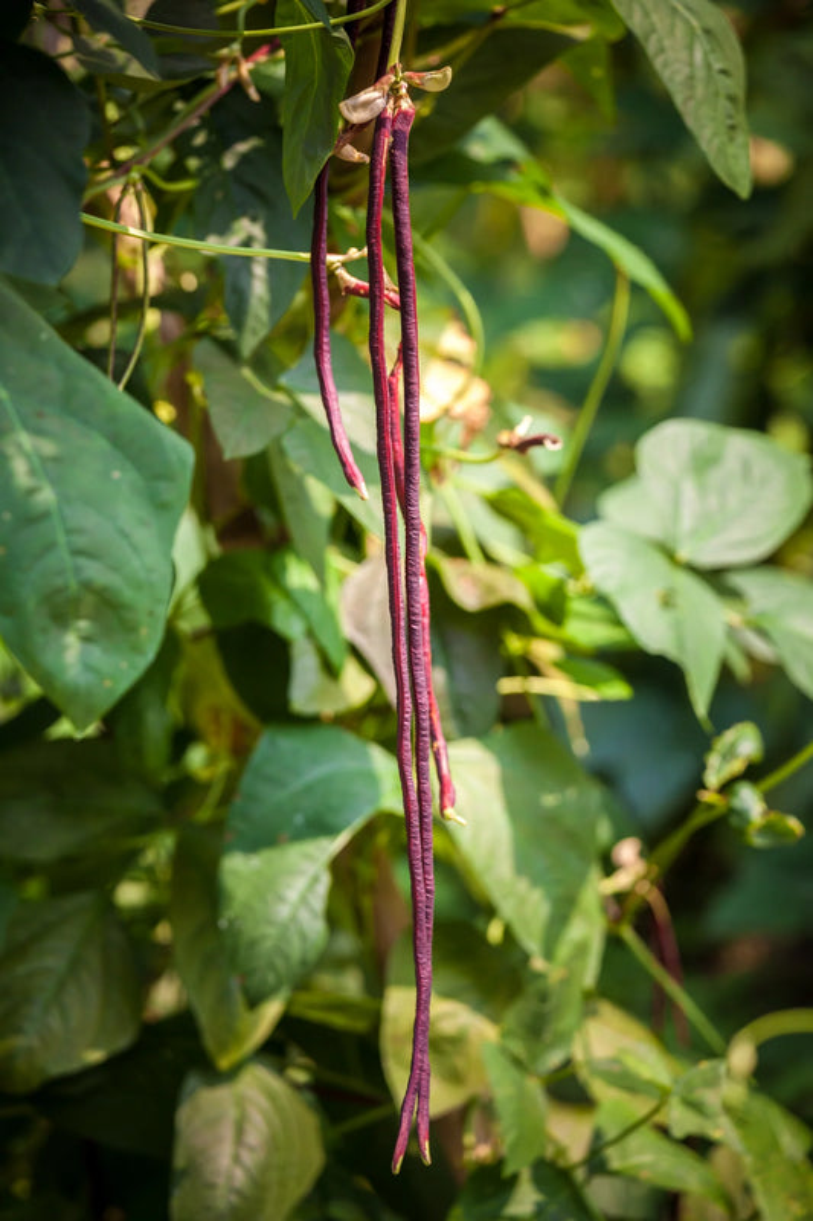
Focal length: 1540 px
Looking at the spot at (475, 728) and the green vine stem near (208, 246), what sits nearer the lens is the green vine stem near (208, 246).
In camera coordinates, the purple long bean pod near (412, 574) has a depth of 0.558m.
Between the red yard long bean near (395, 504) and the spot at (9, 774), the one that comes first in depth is the red yard long bean near (395, 504).
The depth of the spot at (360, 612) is 0.820m.
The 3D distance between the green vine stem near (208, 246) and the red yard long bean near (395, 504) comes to 0.165m.
